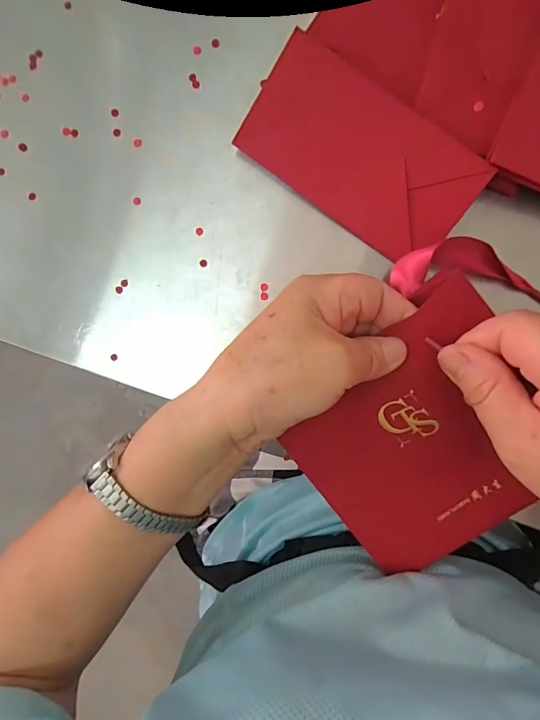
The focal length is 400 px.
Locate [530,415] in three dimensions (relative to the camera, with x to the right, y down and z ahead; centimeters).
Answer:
(11.0, 2.3, 16.9)

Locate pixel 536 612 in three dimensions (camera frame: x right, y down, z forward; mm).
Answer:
(157, 149, 238)

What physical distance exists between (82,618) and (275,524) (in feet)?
0.550

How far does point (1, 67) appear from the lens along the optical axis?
0.272 m

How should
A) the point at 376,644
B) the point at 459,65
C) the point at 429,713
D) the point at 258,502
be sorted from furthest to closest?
the point at 258,502
the point at 459,65
the point at 376,644
the point at 429,713

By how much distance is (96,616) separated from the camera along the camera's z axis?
8.54 inches

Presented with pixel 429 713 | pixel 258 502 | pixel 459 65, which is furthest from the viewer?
pixel 258 502

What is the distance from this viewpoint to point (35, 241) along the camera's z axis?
277mm

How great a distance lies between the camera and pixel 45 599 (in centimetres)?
19.9

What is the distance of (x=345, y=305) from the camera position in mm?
194

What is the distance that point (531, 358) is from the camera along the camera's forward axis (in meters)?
0.165

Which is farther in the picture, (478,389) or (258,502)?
(258,502)

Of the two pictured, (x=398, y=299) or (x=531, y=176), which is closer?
(x=398, y=299)

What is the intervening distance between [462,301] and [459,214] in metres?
0.065

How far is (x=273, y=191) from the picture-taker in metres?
0.256

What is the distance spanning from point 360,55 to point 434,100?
0.160ft

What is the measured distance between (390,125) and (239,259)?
11.6 centimetres

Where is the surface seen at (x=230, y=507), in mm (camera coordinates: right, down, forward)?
(-40, 151, 412)

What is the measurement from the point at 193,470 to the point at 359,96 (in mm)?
225

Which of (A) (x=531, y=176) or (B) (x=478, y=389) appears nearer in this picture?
(B) (x=478, y=389)

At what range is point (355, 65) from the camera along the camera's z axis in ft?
0.745

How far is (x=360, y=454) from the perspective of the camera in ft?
0.790

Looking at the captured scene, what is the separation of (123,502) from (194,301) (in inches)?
5.06
